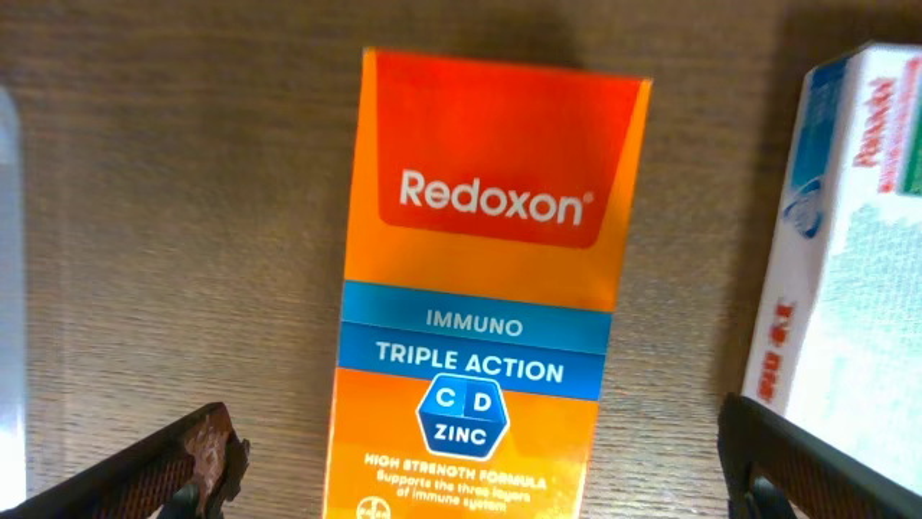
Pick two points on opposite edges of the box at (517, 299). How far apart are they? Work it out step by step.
Physical span ≈ 6.6 cm
Endpoints: (344, 283), (614, 308)
Apparent span = √((614 - 344)² + (308 - 283)²) = 271 px
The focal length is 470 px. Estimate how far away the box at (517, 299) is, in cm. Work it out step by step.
Distance = focal length × physical span / apparent span = 470 × 6.6 / 271 = 11.4 cm
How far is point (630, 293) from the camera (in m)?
0.15
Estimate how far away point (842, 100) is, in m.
0.12
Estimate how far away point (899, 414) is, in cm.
12.9
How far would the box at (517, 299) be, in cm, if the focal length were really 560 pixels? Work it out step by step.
Distance = focal length × physical span / apparent span = 560 × 6.6 / 271 = 13.6 cm
